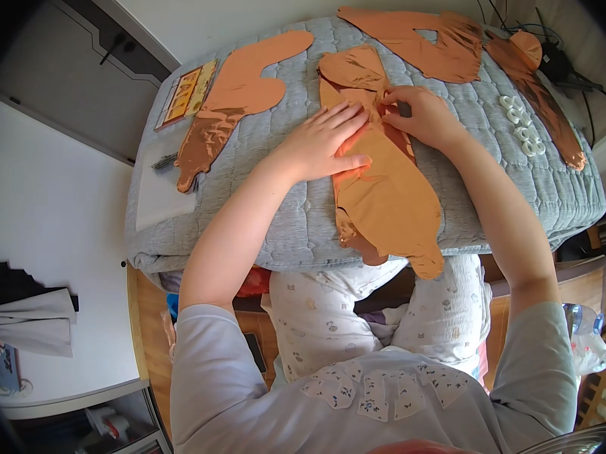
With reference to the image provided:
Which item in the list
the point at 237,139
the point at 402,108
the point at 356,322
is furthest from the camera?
the point at 356,322

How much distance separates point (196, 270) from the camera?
0.30 metres

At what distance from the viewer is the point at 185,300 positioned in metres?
0.30

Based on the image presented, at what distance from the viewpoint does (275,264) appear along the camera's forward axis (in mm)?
417

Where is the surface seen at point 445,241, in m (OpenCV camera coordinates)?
(0.218, 0.021, 0.307)

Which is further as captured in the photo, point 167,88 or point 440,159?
point 167,88

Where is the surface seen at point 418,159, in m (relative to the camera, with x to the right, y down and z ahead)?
(0.169, -0.101, 0.300)

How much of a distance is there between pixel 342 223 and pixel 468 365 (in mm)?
484

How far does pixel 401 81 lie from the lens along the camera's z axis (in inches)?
12.93

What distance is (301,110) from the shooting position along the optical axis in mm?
371

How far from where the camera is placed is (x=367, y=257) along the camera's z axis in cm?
34.3

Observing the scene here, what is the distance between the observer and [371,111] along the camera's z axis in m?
0.33

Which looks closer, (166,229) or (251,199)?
(251,199)

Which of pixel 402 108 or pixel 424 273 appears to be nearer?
pixel 424 273

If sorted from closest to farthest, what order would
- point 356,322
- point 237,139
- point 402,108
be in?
point 402,108 < point 237,139 < point 356,322

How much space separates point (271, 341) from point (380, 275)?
0.41 m

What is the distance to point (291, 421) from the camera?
19.2 centimetres

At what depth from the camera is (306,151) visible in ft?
1.02

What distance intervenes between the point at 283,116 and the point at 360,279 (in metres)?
0.37

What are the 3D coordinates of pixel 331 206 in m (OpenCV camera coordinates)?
(0.039, -0.029, 0.323)

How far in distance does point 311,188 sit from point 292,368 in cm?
41.0

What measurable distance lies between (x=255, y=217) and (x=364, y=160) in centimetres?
16.7

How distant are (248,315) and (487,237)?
0.64m
